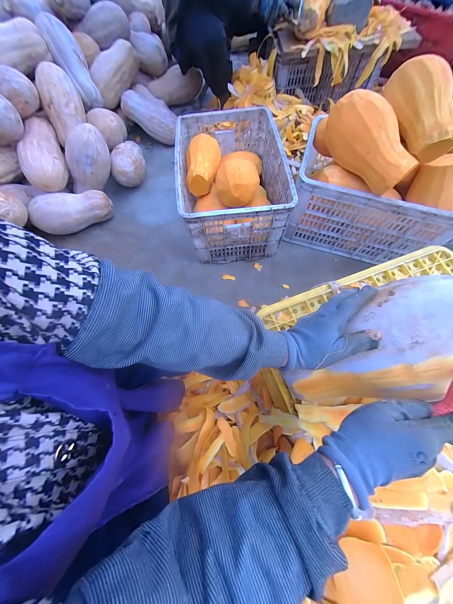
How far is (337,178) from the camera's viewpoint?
2.021ft

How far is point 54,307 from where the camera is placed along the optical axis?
15.7 cm

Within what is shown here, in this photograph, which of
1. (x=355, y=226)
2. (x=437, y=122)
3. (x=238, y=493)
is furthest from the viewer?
(x=355, y=226)

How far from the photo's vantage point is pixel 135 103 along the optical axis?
3.174 feet

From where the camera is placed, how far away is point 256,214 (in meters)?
0.605

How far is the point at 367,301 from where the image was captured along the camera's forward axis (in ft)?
0.919

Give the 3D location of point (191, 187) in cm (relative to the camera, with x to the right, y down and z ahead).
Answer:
(-12.4, -40.9, 73.4)

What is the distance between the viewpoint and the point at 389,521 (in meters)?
0.294

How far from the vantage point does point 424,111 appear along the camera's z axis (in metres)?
0.519

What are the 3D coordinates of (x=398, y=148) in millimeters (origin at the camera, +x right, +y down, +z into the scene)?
(434, -387, 518)

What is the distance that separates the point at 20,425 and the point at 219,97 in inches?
53.43

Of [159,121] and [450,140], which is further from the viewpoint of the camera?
[159,121]

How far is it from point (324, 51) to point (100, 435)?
150.2 cm

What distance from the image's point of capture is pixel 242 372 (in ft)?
0.907

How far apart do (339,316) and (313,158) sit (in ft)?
2.804

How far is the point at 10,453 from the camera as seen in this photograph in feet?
0.473

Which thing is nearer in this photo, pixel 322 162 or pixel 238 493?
pixel 238 493

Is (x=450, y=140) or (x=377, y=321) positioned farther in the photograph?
(x=450, y=140)

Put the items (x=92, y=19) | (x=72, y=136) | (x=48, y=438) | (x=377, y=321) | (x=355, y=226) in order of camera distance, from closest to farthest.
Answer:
(x=48, y=438), (x=377, y=321), (x=355, y=226), (x=72, y=136), (x=92, y=19)

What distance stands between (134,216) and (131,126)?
1.996 ft

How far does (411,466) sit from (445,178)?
757mm

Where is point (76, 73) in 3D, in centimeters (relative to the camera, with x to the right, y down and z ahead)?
(-66.6, -101.5, 91.2)

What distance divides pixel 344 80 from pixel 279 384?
1.470 meters
